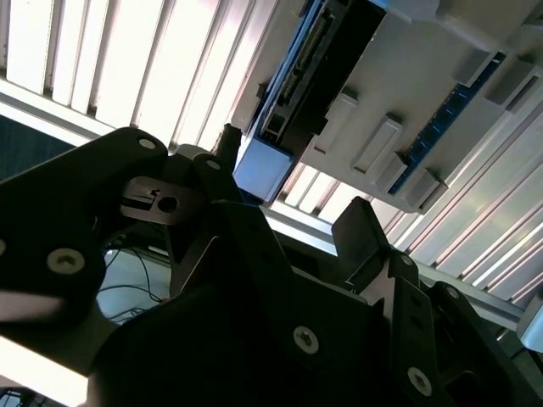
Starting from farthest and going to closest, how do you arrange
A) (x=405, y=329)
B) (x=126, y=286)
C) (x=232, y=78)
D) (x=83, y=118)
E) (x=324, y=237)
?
(x=126, y=286)
(x=324, y=237)
(x=83, y=118)
(x=232, y=78)
(x=405, y=329)

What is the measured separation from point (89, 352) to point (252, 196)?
0.372 ft

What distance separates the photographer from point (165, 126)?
31.3 cm

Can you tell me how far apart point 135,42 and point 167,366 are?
0.941 feet

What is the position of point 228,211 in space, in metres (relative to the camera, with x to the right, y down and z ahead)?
(-0.011, 0.003, 0.087)

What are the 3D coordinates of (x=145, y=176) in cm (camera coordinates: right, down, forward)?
(-3.6, -0.7, 9.6)

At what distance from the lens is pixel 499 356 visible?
0.092m

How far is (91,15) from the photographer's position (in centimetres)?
26.6

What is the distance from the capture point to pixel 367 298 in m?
0.114

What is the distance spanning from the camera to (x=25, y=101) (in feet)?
1.003

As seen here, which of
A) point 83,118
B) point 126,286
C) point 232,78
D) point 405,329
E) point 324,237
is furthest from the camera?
point 126,286

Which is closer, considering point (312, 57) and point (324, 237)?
point (312, 57)

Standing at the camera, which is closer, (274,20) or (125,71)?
(274,20)

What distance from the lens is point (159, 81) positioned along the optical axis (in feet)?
0.956

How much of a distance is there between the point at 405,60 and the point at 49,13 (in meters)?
0.287

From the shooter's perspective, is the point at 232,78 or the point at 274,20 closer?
the point at 274,20

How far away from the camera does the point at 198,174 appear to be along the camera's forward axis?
0.103m

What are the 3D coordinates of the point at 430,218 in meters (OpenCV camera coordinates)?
(0.168, 0.017, 0.350)

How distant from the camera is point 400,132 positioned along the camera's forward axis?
0.940 ft

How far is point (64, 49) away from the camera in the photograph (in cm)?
28.1

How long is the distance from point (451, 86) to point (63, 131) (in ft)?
1.154

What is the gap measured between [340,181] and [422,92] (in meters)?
0.103
